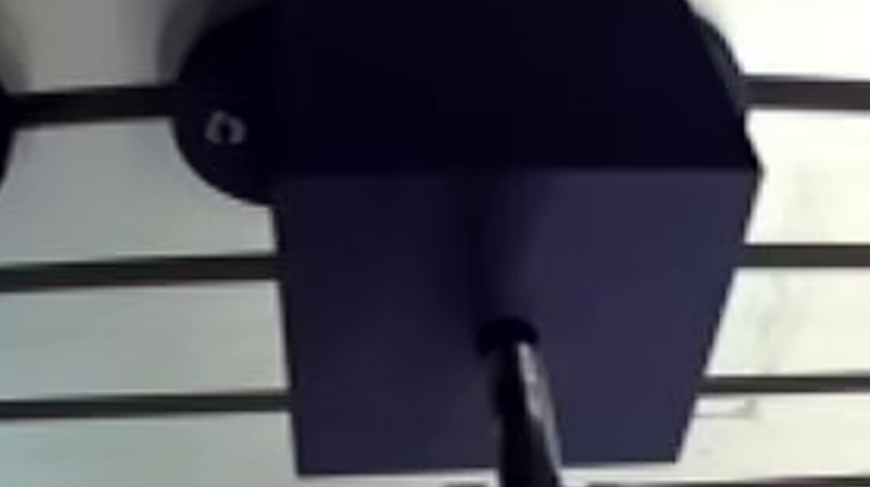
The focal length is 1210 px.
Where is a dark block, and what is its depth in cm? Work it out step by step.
Pixel: (516, 174)
Opposite edges: (274, 208), (749, 202)
Span in the image = sqrt((749 - 274)^2 + (208 - 202)^2) = 475 px
Real span ≈ 7.2 cm
Depth = focal length * real span / span in the image = 1210 * 7.2 / 475 = 18.3 cm
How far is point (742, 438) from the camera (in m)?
0.34
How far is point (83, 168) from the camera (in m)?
0.26
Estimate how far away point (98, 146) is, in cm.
25.3
